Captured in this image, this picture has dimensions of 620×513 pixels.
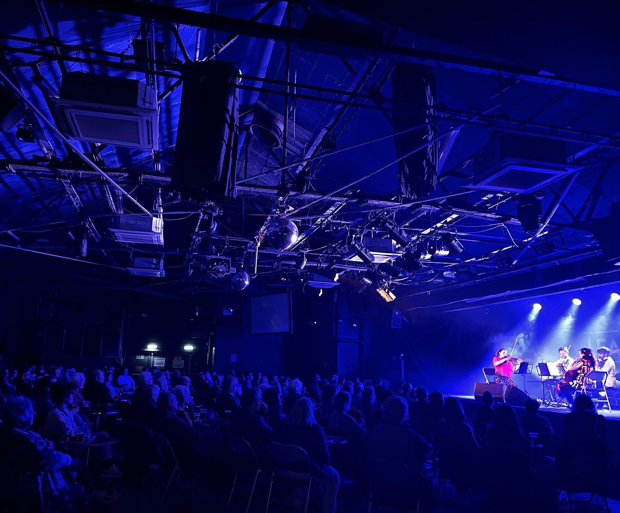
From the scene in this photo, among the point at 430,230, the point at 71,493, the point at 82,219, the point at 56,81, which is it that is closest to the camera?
the point at 71,493

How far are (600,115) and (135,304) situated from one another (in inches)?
665

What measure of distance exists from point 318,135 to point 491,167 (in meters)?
2.49

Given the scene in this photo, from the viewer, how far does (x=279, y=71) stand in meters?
7.58

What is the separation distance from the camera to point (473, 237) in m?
9.08

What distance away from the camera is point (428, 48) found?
5.43 metres

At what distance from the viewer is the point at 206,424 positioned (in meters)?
6.38

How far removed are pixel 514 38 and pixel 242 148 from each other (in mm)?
6855

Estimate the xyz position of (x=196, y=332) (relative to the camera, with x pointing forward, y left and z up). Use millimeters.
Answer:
(18891, 4894, -3300)

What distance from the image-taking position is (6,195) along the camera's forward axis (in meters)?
8.50

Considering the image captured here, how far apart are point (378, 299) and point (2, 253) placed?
1281cm

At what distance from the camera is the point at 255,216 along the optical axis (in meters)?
12.9

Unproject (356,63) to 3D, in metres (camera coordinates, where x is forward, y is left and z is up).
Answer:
(5.81, -0.62, 2.58)

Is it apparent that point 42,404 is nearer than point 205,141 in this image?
No

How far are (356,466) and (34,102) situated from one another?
624cm

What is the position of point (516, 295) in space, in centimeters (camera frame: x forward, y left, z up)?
(1186, -560, -105)

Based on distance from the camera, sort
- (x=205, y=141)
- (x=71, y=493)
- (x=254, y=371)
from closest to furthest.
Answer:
(x=205, y=141), (x=71, y=493), (x=254, y=371)

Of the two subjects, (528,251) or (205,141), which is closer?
(205,141)

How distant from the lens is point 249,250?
9844mm

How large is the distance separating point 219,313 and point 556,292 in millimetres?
11441

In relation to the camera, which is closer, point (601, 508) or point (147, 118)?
point (147, 118)

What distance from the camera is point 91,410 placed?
7723 millimetres

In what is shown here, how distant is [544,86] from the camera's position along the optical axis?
572 centimetres
